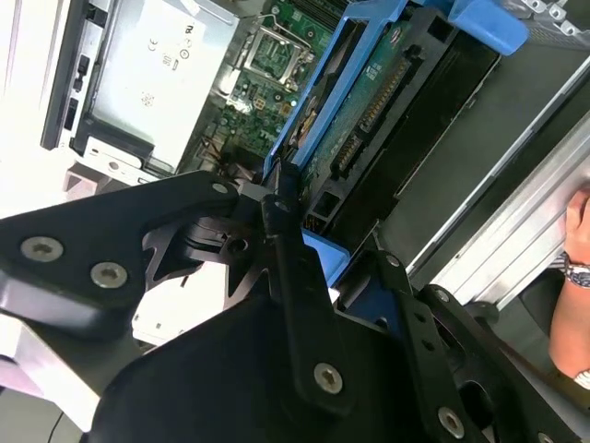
How do the spot at pixel column 117, row 52 and the spot at pixel column 334, row 187 compare, which is closer to the camera?

The spot at pixel column 334, row 187 is in front.

How much distance lies between the spot at pixel column 29, row 187 and the disk @ column 369, row 102, point to point?

It's about 536 millimetres.

Determine the distance from the spot at pixel column 167, row 262 to the spot at pixel column 117, row 52.

approx 229 millimetres

The spot at pixel column 586, row 261 is it farther from camera than the disk @ column 369, row 102?

yes

What's the distance from my viewpoint to the spot at pixel column 29, row 187?

Looks like 492 millimetres.

